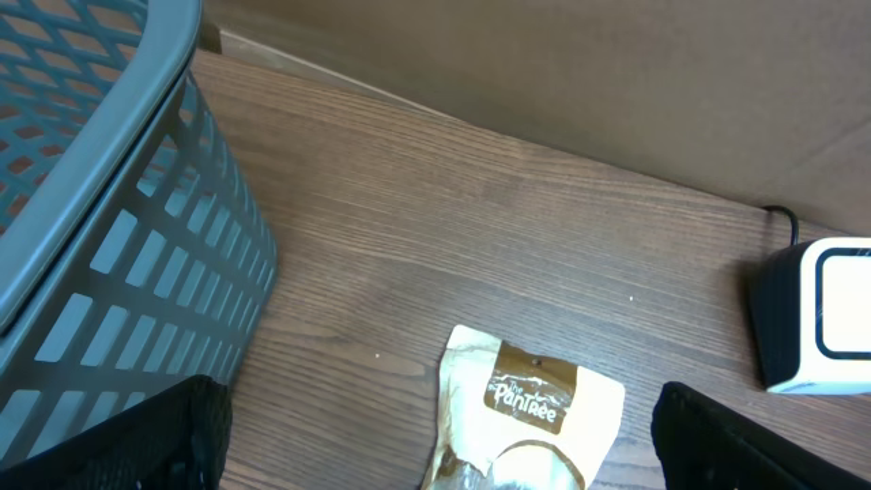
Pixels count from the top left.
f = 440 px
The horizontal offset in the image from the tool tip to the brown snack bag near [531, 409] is 76 millimetres to the right.
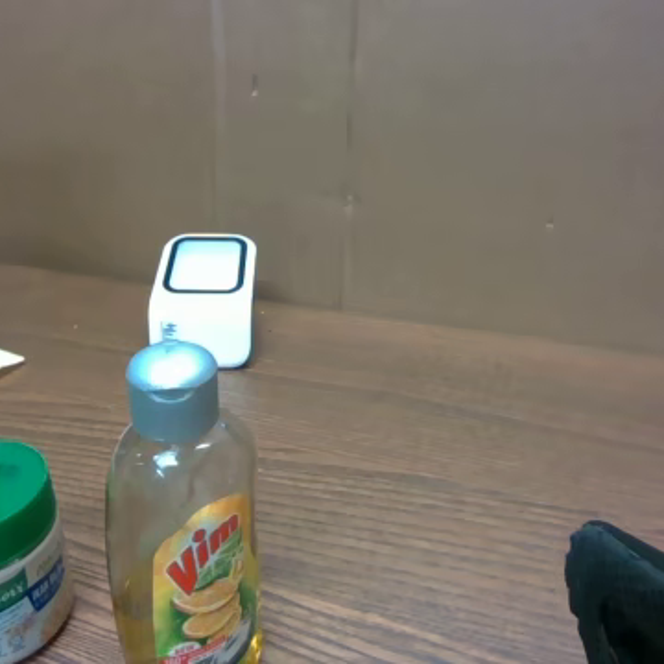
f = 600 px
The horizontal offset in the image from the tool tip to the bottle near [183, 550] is 36 millimetres to the left.
